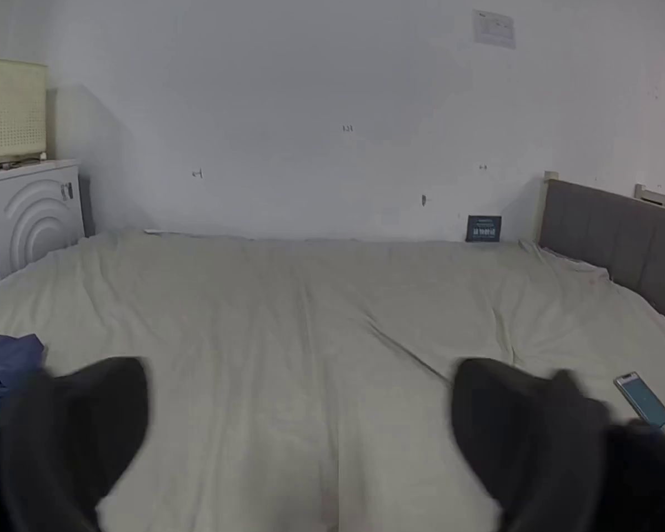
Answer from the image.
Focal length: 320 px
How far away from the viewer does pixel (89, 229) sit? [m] About 1.332 meters from the camera.
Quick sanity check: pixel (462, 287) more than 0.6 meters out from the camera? Yes.
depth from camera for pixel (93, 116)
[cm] 111.8 centimeters or so.
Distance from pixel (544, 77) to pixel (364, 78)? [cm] They're about 89.1 centimeters apart.
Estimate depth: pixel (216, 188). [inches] I'd say 49.9 inches.
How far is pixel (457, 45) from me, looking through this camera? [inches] It's about 41.6 inches away.
